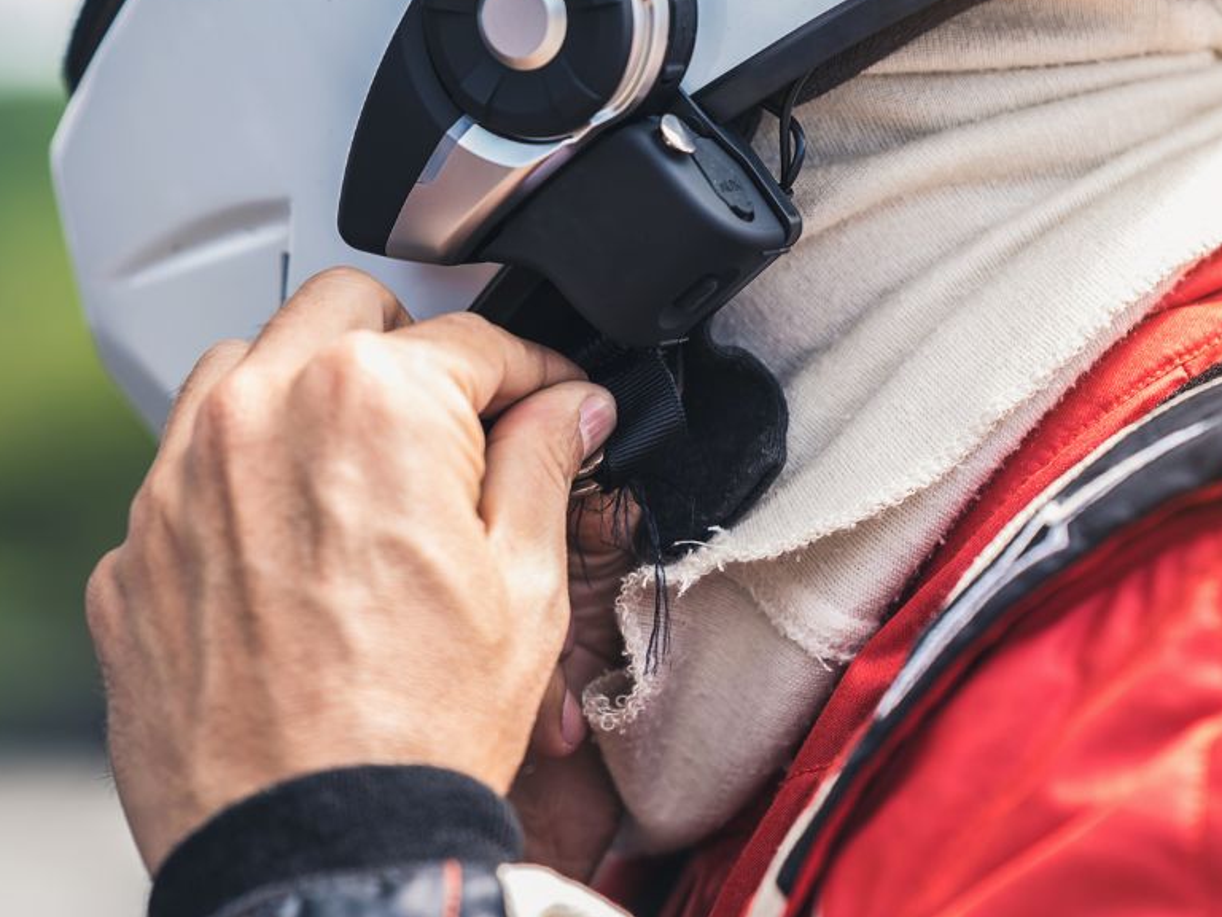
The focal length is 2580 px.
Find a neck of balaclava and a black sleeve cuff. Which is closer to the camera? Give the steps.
Neck of balaclava: at (937, 336), depth ~ 57.2 cm
Black sleeve cuff: at (326, 839), depth ~ 49.4 cm
Compare the depths: 49.4 < 57.2
Answer: black sleeve cuff
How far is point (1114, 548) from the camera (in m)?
0.509
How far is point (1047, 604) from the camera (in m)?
0.516
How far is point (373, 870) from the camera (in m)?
0.490
